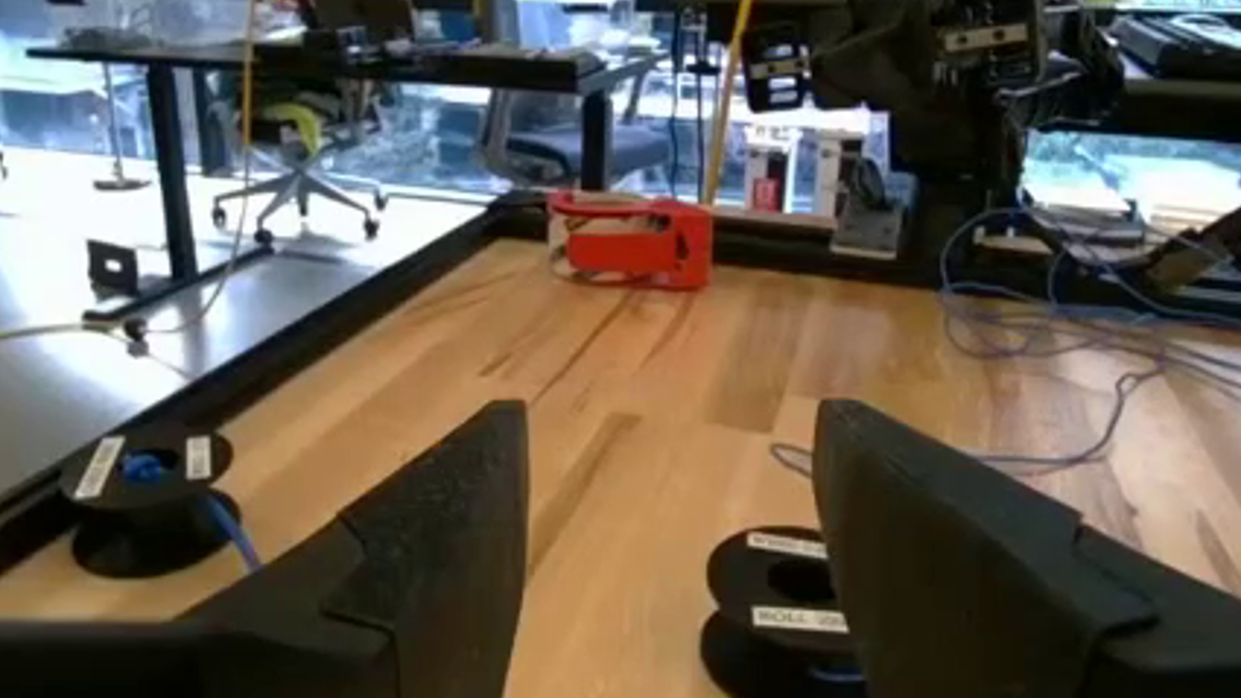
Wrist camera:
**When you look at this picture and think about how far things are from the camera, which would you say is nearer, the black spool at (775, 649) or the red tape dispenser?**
black spool

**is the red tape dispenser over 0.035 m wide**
Yes

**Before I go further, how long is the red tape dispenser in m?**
0.121

